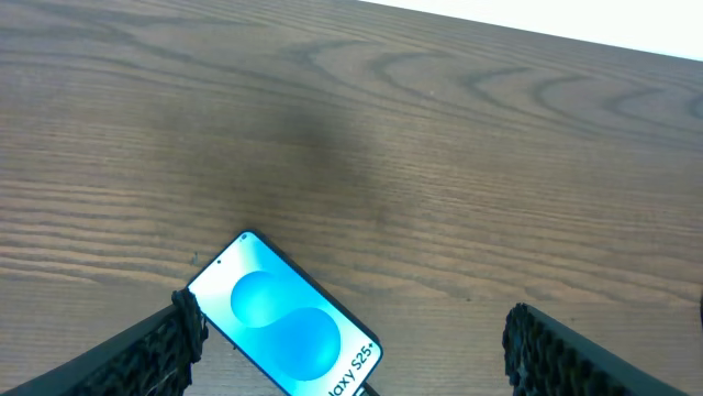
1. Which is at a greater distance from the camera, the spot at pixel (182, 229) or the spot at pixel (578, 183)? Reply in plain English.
In terms of distance to the camera, between the spot at pixel (182, 229) and the spot at pixel (578, 183) the larger belongs to the spot at pixel (578, 183).
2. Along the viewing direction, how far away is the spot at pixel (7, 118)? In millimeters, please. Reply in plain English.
From where the picture was taken, the spot at pixel (7, 118) is about 312 mm away.
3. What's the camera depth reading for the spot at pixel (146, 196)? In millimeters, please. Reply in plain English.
The depth of the spot at pixel (146, 196) is 310 mm.
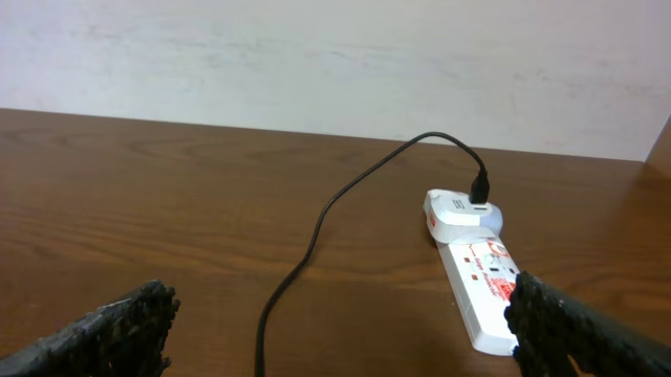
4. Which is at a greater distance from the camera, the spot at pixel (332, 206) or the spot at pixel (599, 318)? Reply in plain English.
In terms of distance to the camera, between the spot at pixel (332, 206) and the spot at pixel (599, 318) the larger belongs to the spot at pixel (332, 206).
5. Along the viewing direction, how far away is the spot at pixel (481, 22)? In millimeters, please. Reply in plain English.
From where the picture was taken, the spot at pixel (481, 22) is about 517 mm away.
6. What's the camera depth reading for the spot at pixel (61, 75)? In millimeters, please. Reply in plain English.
The depth of the spot at pixel (61, 75) is 579 mm.
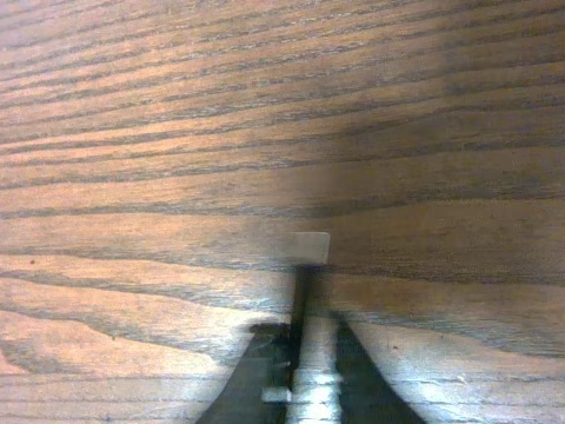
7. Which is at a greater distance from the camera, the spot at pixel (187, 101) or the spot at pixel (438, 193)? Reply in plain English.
In terms of distance to the camera, between the spot at pixel (187, 101) and the spot at pixel (438, 193) the larger belongs to the spot at pixel (187, 101).
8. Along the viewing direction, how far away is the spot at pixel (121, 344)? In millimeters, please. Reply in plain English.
From where the picture was taken, the spot at pixel (121, 344) is about 142 mm away.
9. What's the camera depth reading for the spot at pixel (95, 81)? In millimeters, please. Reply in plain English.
The depth of the spot at pixel (95, 81) is 147 mm.
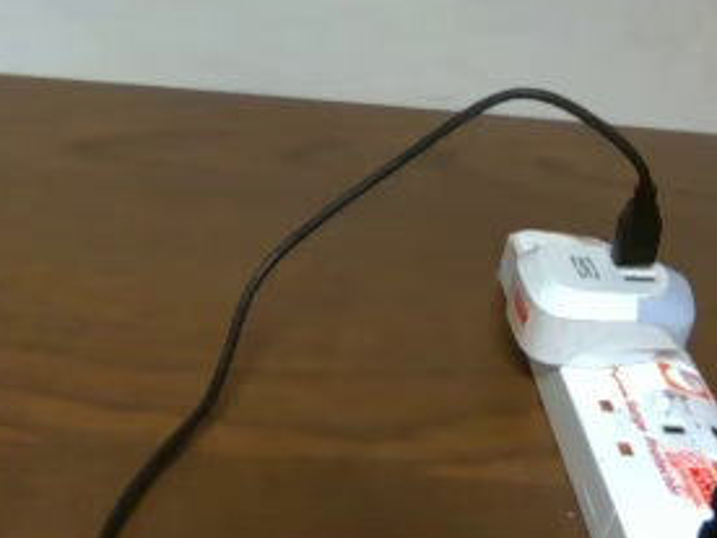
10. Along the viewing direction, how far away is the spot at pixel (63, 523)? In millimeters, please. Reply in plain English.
From where the picture was taken, the spot at pixel (63, 523) is about 284 mm away.
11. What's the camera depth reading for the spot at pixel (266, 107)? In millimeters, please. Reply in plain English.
The depth of the spot at pixel (266, 107) is 588 mm.
